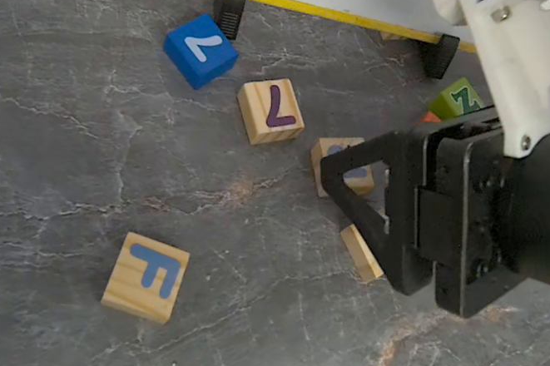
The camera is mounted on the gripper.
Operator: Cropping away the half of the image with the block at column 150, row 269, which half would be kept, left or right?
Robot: right
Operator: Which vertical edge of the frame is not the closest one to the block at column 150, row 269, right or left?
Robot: right
